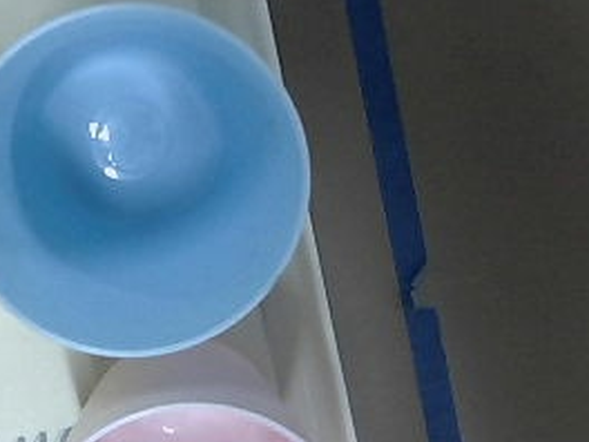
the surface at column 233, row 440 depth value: 32.0 centimetres
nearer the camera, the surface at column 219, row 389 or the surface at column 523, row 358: the surface at column 219, row 389
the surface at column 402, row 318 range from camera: 32.3 centimetres
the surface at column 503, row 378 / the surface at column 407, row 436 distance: 3.4 centimetres
